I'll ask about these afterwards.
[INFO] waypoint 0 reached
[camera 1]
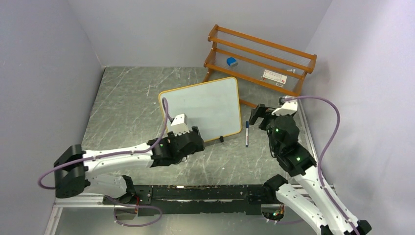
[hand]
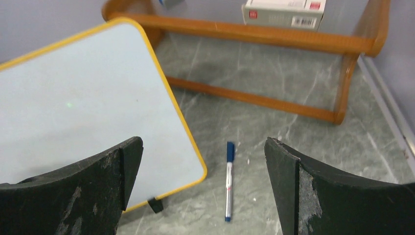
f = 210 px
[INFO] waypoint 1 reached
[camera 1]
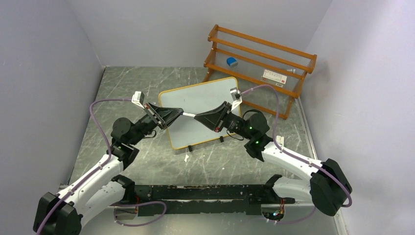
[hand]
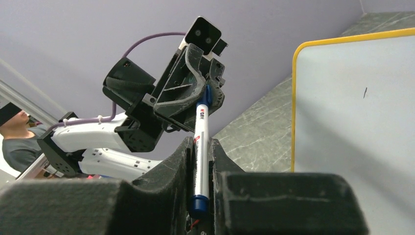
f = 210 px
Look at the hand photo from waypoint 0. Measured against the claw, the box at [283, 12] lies right.
